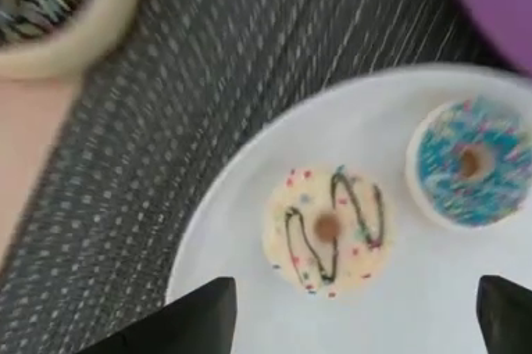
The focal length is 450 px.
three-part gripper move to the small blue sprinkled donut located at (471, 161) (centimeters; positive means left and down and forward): -4, -2, 6
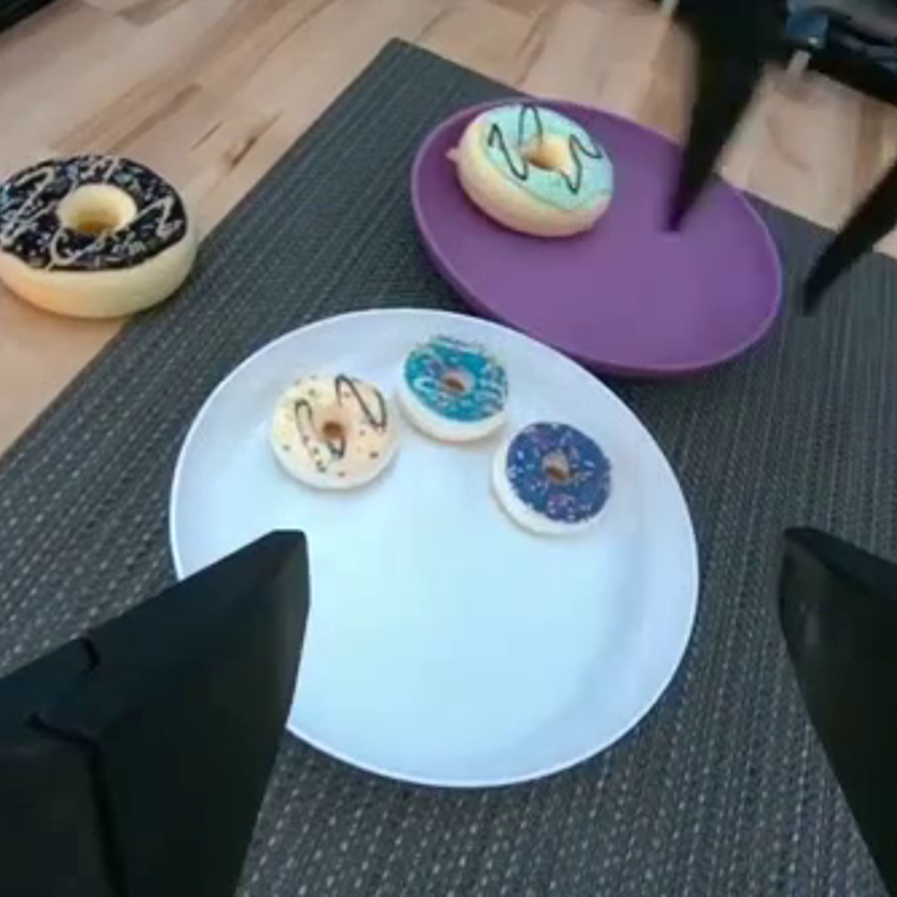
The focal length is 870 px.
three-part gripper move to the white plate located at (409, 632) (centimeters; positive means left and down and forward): 3, 12, 17
